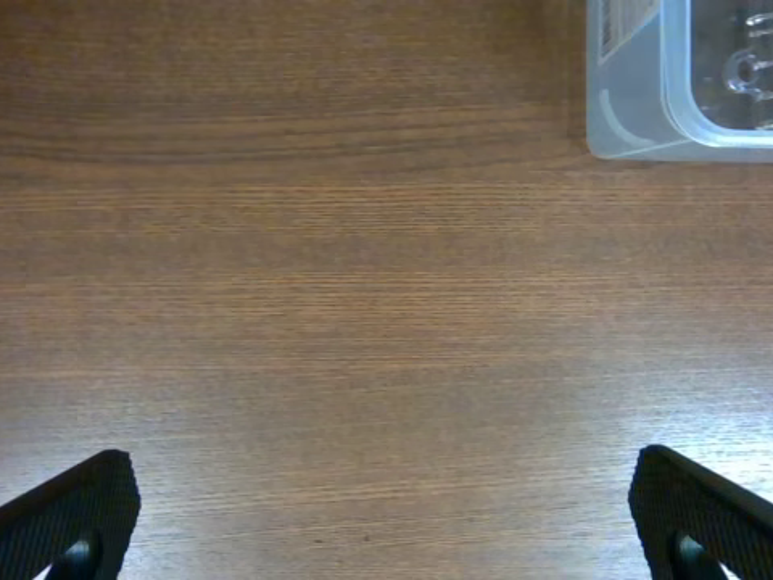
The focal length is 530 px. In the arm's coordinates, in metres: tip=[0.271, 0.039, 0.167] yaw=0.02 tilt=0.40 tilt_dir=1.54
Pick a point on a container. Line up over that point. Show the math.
Container: at (752, 81)
Spot straight below the gripper: (378, 337)
Gap right in the picture ≈ 0.195 m
Gap up in the picture ≈ 0.136 m
Picture right, in the arm's axes = (cos(yaw), sin(yaw)) = (cos(0.02), sin(0.02)) = (1.000, 0.020)
Picture up, in the arm's axes = (-sin(yaw), cos(yaw)) = (-0.020, 1.000)
Move = gap right × picture right + gap up × picture up = 0.195 × (1.000, 0.020) + 0.136 × (-0.020, 1.000) = (0.192, 0.140) m
Goal = tip + move = (0.271, 0.039) + (0.192, 0.140) = (0.463, 0.179) m
Length of the move = √(0.192² + 0.140²) = 0.238 m
Lined up before the move (within 0.02 m)? 0.238 ≥ 0.02, so no
